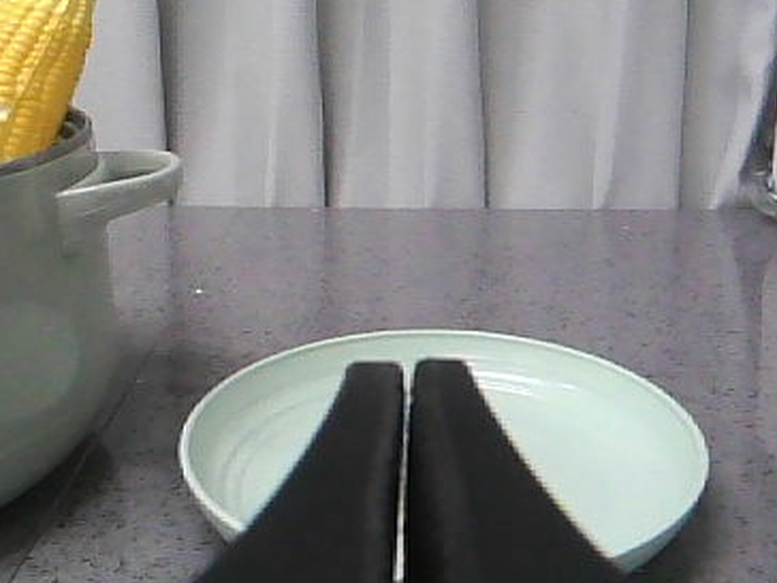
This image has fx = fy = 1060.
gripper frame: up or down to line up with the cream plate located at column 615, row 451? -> Down
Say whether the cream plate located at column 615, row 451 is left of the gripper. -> Nope
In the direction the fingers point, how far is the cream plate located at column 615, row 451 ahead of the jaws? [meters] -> ~0.255 meters
